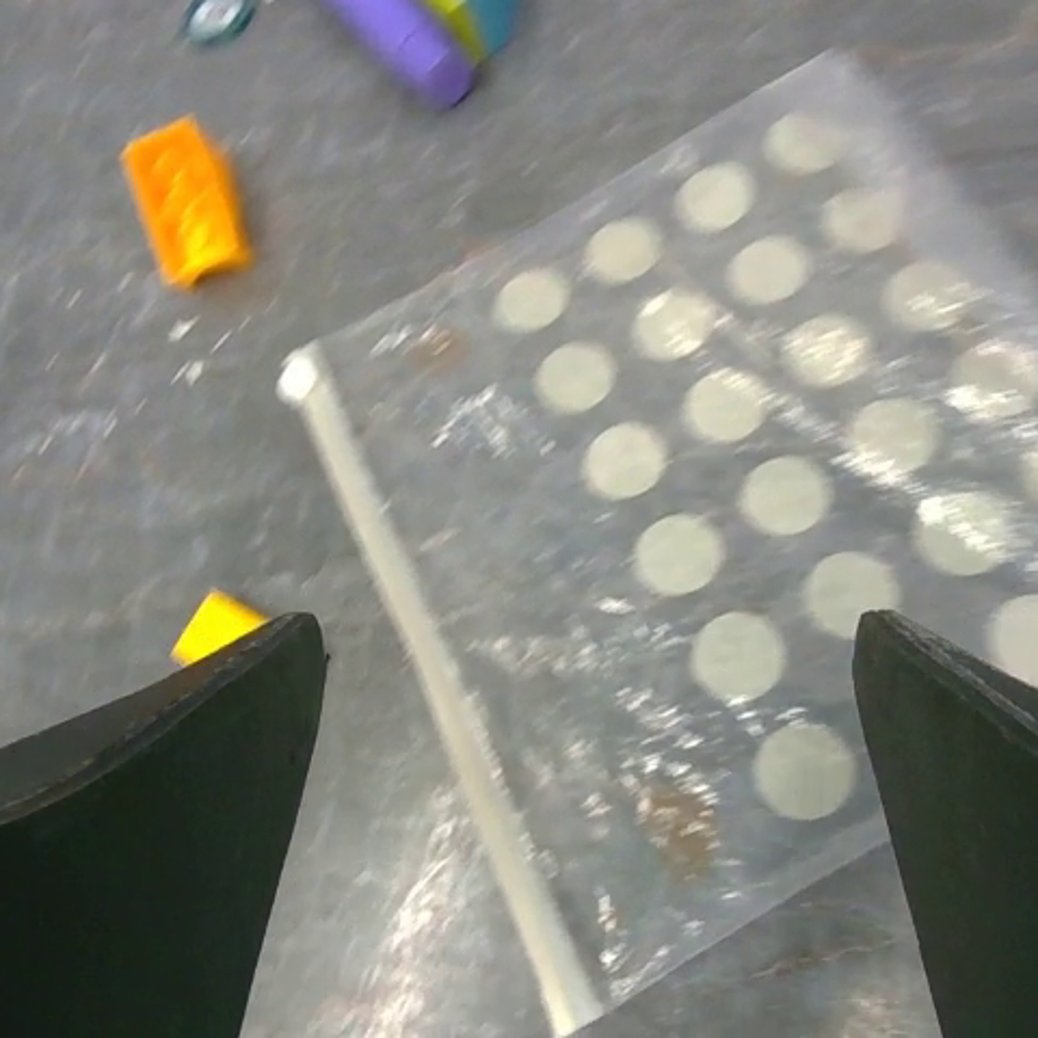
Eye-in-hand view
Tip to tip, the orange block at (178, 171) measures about 6.8 cm.
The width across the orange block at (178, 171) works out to 4.1 cm.
